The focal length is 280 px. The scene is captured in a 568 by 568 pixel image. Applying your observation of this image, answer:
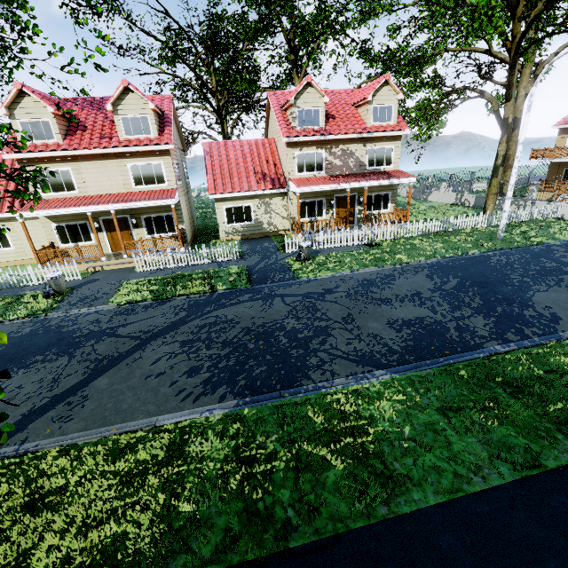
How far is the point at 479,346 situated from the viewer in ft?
25.8

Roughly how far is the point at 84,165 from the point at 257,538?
19.4 m

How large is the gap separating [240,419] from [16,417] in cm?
537

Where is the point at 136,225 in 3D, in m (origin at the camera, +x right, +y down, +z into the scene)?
(-9.27, -3.65, 17.81)

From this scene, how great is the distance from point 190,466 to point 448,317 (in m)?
8.55

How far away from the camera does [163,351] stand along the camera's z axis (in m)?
8.68

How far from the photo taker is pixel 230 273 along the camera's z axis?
46.9ft

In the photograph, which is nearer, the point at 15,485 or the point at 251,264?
the point at 15,485

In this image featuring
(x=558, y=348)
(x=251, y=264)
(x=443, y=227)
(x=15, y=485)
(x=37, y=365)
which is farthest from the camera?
(x=443, y=227)

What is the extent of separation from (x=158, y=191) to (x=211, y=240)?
503 cm

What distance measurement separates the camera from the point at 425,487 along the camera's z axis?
14.8 ft

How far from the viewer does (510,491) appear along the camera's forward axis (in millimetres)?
4367

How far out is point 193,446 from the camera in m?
5.48

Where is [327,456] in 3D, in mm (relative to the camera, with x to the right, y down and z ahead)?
(771, 3094, 5090)

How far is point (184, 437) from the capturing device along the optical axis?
19.0ft

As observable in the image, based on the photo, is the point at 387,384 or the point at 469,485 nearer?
the point at 469,485

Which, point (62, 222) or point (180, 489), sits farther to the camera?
point (62, 222)

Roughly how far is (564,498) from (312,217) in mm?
17836

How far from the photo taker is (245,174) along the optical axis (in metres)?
19.4

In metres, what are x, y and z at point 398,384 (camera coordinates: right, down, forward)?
(2.73, 2.39, 6.74)

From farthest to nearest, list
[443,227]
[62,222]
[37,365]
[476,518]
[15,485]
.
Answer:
[443,227] > [62,222] > [37,365] > [15,485] > [476,518]

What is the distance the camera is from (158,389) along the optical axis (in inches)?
282

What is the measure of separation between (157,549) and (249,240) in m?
17.6
